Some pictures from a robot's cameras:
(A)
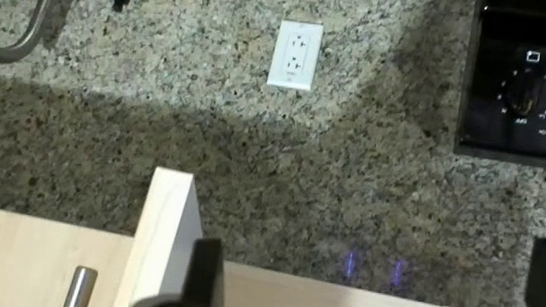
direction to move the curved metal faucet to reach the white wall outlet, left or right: right
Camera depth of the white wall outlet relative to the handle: farther.
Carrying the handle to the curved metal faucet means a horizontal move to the left in the frame.
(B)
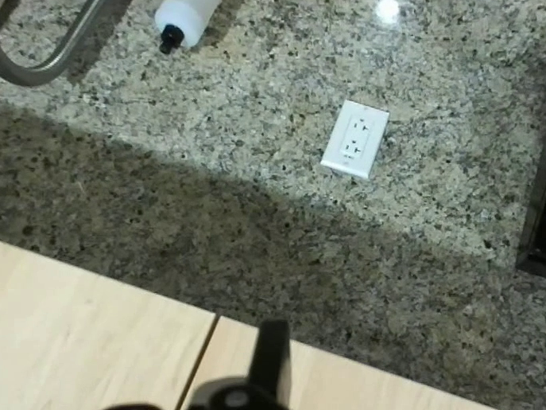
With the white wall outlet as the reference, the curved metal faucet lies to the left in the picture.
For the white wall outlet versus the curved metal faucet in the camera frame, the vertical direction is down.
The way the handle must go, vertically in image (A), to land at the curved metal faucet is up.
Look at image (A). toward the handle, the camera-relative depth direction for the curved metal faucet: closer
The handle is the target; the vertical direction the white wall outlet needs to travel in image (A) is down.
